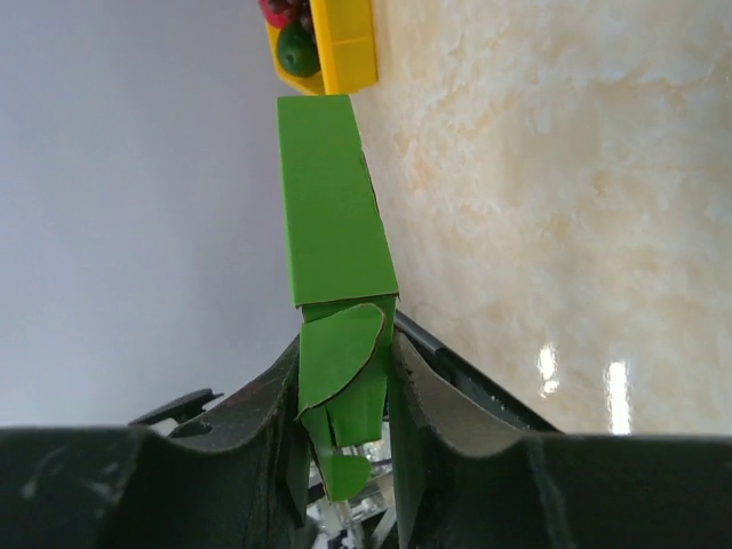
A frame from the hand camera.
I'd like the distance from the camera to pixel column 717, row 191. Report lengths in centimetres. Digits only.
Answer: 19.3
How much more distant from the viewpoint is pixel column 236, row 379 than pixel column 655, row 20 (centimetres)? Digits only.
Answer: 68.1
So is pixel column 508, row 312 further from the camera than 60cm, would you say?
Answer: no
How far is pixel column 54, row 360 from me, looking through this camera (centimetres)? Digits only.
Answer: 76.0
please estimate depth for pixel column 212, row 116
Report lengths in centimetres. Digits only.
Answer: 74.3
